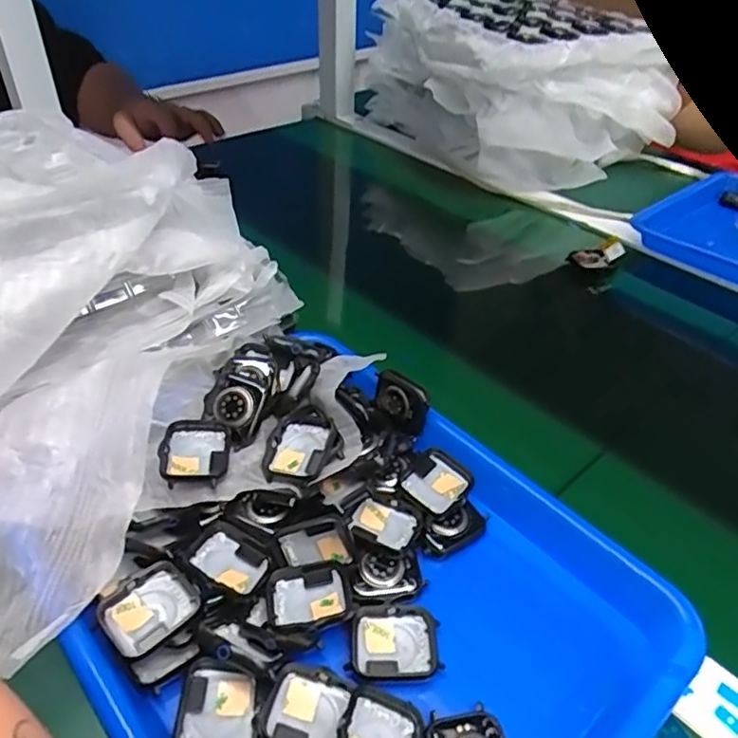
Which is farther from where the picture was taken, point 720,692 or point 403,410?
point 403,410

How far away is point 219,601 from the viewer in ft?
1.08

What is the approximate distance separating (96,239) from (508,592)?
12.59 inches

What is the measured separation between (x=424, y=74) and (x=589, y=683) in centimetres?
72.3

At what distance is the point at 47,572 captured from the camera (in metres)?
0.31

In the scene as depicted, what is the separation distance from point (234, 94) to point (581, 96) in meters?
0.88

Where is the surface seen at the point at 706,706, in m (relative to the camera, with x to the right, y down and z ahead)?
(0.167, 0.167, 0.302)

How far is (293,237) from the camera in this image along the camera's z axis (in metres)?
0.92

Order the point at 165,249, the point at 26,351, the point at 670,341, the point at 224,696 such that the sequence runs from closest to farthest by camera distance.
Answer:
the point at 224,696, the point at 26,351, the point at 165,249, the point at 670,341

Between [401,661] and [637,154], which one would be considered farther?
[637,154]

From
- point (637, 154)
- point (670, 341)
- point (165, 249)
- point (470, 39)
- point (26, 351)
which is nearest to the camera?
point (26, 351)

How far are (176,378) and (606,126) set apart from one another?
2.191ft

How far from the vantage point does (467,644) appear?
324 millimetres

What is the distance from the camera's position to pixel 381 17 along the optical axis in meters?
0.81

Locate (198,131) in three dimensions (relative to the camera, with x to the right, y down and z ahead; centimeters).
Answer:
(-22.0, -30.7, 78.8)

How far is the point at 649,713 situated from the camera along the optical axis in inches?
10.87

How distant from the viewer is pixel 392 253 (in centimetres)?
98.7

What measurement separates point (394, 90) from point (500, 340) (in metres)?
0.47

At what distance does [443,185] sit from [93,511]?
2.113 ft

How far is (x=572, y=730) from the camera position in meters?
0.29

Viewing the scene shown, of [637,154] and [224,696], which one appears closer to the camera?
[224,696]

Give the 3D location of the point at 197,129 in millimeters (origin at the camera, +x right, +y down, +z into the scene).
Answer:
(-220, -308, 785)

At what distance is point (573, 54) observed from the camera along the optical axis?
2.290ft
